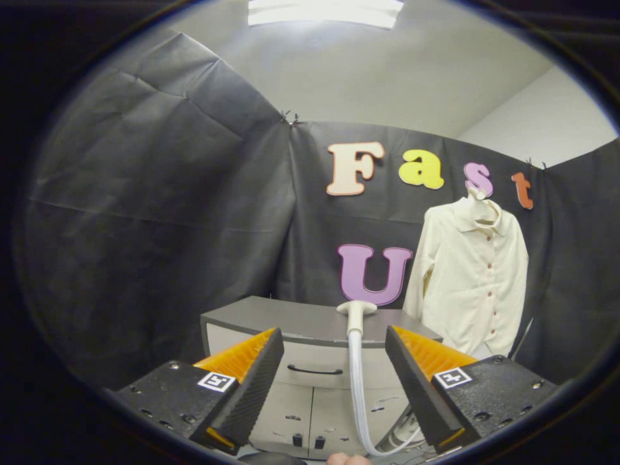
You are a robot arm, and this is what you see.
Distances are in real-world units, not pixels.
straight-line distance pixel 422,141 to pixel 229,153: 966 mm
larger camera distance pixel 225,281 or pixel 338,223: Pixel 338,223
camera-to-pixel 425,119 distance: 2029 mm
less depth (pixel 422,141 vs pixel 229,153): Pixel 229,153
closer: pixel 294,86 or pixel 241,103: Pixel 241,103
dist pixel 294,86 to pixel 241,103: 1652 mm
